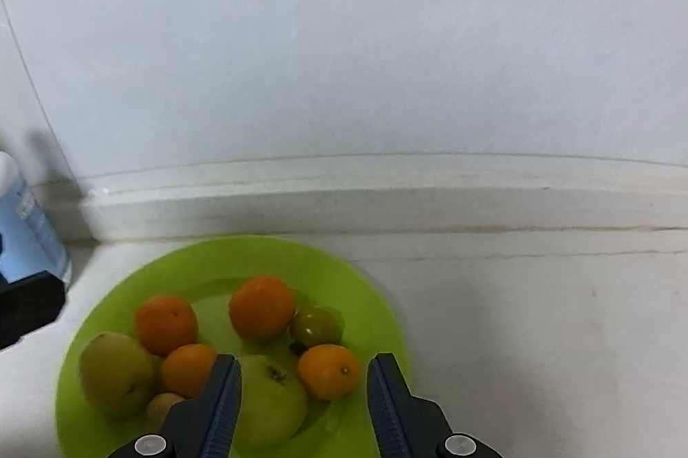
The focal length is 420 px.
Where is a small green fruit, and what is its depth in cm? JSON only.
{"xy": [317, 326], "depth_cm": 24.4}
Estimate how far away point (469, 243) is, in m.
0.313
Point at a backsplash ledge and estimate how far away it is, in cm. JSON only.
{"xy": [435, 199], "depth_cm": 30.5}
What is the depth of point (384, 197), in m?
0.308
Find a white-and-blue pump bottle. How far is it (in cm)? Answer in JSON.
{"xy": [0, 199], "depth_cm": 24.3}
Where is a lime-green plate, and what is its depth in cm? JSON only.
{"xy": [353, 288], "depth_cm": 27.1}
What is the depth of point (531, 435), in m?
0.202
